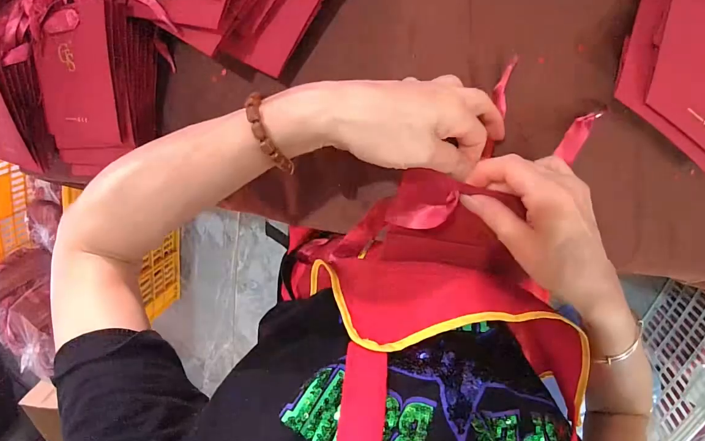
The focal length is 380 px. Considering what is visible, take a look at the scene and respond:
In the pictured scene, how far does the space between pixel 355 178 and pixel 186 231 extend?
2.739 feet

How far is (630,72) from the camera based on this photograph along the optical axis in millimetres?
224

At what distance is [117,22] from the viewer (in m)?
0.240

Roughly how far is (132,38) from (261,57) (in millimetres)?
129

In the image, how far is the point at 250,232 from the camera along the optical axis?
3.141ft

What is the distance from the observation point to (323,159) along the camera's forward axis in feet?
1.017

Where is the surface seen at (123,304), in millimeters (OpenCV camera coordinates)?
(-137, 48, 190)

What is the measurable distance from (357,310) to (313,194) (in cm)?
11.8

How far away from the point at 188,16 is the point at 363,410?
293mm

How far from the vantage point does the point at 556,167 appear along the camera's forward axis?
23.6 centimetres

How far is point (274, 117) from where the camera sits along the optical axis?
0.193 m

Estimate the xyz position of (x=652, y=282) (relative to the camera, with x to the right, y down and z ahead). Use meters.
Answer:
(0.824, 0.159, 0.783)

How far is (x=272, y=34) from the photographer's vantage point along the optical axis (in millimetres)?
267

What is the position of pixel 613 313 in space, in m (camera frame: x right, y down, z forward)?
(0.178, 0.062, 0.207)

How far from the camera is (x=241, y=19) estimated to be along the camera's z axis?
9.74 inches

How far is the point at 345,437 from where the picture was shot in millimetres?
177
